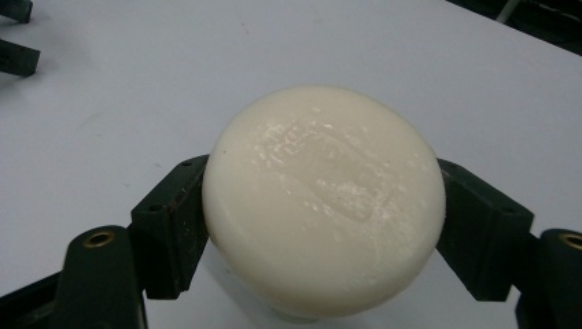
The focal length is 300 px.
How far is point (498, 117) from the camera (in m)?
0.23
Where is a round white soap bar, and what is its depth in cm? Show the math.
Pixel: (324, 189)
Opposite edges: (230, 123), (415, 276)
Span in the image = √((415 - 230)² + (276 - 123)²) = 240 px
Actual span ≈ 6.1 cm
Distance = focal length × actual span / span in the image = 300 × 6.1 / 240 = 7.6 cm
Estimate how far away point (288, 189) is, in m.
0.07
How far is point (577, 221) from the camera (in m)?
0.18
